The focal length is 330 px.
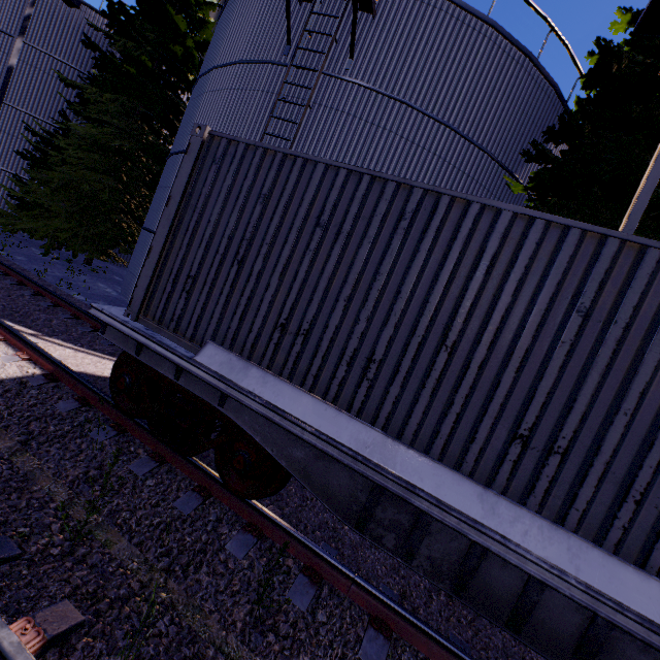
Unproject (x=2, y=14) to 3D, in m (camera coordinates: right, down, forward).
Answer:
(-16.03, -15.42, 16.16)

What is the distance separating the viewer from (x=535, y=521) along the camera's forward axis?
269 cm

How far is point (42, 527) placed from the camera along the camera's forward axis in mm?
2879

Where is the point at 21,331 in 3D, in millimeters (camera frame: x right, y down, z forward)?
(-5707, 29, 6098)

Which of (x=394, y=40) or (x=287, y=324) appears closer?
(x=287, y=324)

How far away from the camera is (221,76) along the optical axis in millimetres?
11344

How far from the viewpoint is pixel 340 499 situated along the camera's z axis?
3.21 meters

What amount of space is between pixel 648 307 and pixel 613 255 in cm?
49

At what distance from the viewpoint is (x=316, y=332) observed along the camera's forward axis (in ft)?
11.6

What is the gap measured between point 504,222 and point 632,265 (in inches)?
40.3

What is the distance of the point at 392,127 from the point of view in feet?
31.3

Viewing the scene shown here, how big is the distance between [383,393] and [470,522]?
49.8 inches

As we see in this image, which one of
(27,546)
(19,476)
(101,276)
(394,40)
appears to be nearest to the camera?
(27,546)

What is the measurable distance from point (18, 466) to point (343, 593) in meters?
3.60

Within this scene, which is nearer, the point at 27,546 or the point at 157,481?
the point at 27,546

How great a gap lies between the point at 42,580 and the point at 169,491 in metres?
1.36

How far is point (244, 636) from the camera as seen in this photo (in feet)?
8.86

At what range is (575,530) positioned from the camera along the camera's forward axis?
8.70 feet

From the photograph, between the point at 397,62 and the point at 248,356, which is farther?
the point at 397,62

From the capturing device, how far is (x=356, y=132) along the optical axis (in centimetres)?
957

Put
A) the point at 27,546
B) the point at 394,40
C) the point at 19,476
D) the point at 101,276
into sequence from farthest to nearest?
1. the point at 101,276
2. the point at 394,40
3. the point at 19,476
4. the point at 27,546

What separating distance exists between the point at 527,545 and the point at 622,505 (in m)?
0.79

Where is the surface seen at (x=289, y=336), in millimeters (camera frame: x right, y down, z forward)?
(-449, 74, 3639)
